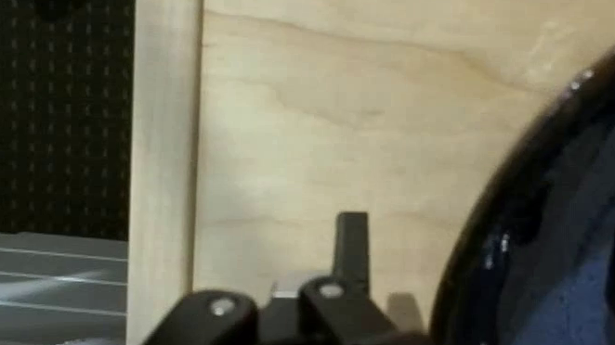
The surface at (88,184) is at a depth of 975 mm.
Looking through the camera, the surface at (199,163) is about 205 mm away.
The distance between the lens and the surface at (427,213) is 194 mm.
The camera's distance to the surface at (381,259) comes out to 198 mm.
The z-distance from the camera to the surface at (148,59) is 204 mm.
